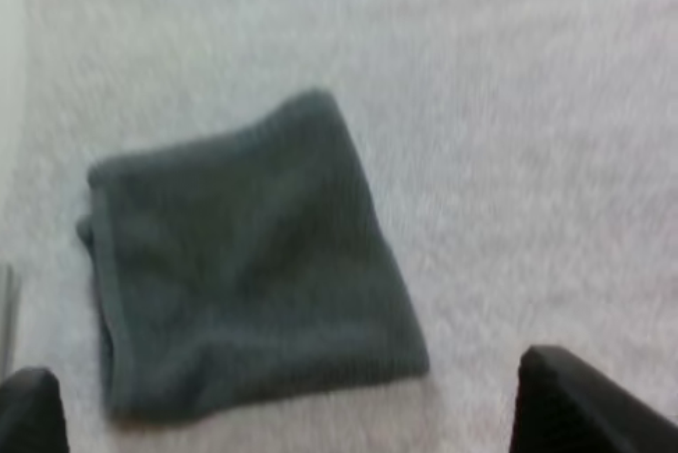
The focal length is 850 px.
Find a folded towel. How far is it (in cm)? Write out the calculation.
Position in the image: (245, 262)
Edge pixels: (93, 287), (380, 230)
Apparent span = √((380 − 93)² + (287 − 230)²) = 293 px
Real span ≈ 13.8 cm
Distance = focal length × real span / apparent span = 850 × 13.8 / 293 = 40.0 cm
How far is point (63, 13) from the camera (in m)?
0.53
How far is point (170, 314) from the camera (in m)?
0.40
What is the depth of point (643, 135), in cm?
43.3
